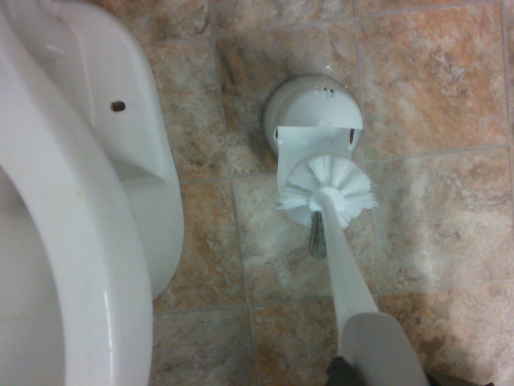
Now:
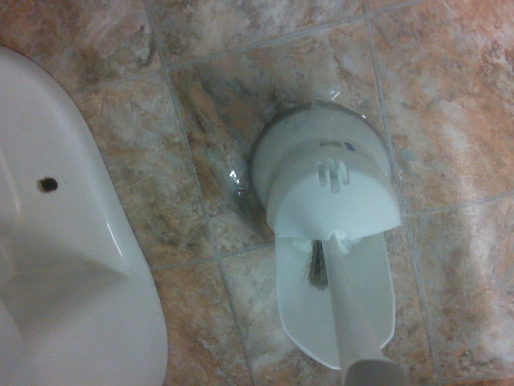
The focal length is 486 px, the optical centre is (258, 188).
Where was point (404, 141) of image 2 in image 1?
[372, 107]
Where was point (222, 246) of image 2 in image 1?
[235, 169]
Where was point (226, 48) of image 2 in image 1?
[258, 27]
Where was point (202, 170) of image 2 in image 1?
[229, 112]
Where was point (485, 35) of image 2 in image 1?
[432, 41]
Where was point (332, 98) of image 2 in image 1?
[326, 71]
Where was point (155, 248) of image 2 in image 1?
[185, 166]
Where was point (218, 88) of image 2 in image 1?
[249, 54]
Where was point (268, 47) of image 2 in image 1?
[287, 30]
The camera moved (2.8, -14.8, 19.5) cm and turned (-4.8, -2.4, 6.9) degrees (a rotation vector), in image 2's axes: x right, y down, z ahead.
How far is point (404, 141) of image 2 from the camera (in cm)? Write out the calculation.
In image 1: (372, 107)
Lens distortion: small
With the camera's turn undone = (372, 107) rotated by (4.8, 2.4, -6.9) degrees = (383, 49)
Parallax in y = 49 − 141 = -92 px
Pixels from centre = 49 − 188 = -139 px
Depth = (focal length × move down − pixels from centre × move ahead) / parallax = (486 × (-14.8) − (-139) × 19.5) / (-92) = (-7192.8 − (-2710.5)) / (-92) = -4482.3 / (-92) = 48.7 cm
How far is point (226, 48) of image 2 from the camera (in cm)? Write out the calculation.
In image 1: (258, 27)
Lens distortion: small
With the camera's turn undone = (258, 27) rotated by (4.8, 2.4, -6.9) degrees = (256, -20)
Parallax in y = -20 − 48 = -68 px
Pixels from centre = -20 − 188 = -208 px
Depth = (focal length × move down − pixels from centre × move ahead) / parallax = (486 × (-14.8) − (-208) × 19.5) / (-68) = (-7192.8 − (-4056)) / (-68) = -3136.8 / (-68) = 46.1 cm
